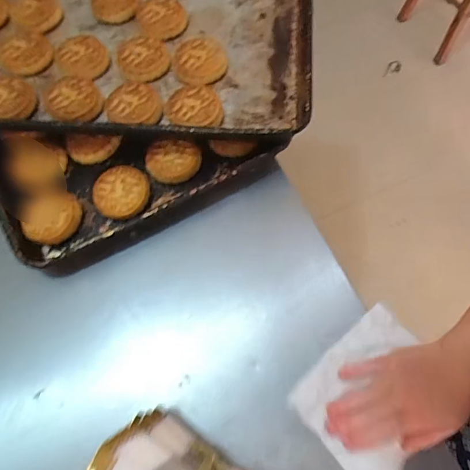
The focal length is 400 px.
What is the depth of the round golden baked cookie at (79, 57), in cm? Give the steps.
Opposite edges: (55, 58), (111, 58)
Actual span ≈ 8.5 cm
Span in pixels = 111 - 55 = 56 px
Depth = focal length * actual span / span in pixels = 400 * 8.5 / 56 = 60.7 cm
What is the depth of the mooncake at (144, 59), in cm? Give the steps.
Opposite edges: (116, 59), (171, 59)
Actual span ≈ 8.1 cm
Span in pixels = 171 - 116 = 55 px
Depth = focal length * actual span / span in pixels = 400 * 8.1 / 55 = 58.9 cm
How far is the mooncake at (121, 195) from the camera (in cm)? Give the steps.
Opposite edges: (92, 192), (150, 192)
Actual span ≈ 8.0 cm
Span in pixels = 150 - 92 = 58 px
Depth = focal length * actual span / span in pixels = 400 * 8.0 / 58 = 55.2 cm
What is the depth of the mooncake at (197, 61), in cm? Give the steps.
Opposite edges: (173, 60), (228, 60)
Actual span ≈ 8.1 cm
Span in pixels = 228 - 173 = 55 px
Depth = focal length * actual span / span in pixels = 400 * 8.1 / 55 = 58.9 cm
